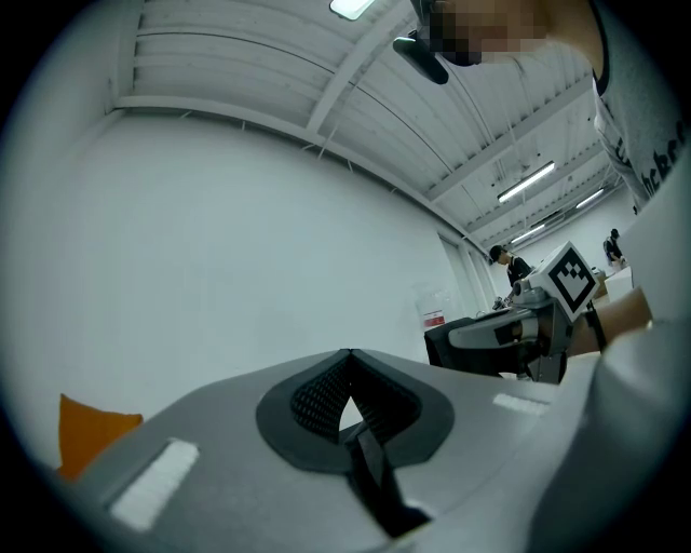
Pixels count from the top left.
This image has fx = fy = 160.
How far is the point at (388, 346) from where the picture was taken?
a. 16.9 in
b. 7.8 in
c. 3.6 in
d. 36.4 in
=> d
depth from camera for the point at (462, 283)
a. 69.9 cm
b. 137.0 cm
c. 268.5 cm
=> c
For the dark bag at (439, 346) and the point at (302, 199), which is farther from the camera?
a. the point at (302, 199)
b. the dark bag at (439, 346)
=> a
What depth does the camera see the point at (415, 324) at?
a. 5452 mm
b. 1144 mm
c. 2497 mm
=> b
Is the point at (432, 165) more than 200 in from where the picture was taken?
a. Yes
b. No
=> b
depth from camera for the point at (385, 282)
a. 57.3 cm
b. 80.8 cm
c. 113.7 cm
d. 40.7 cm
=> c
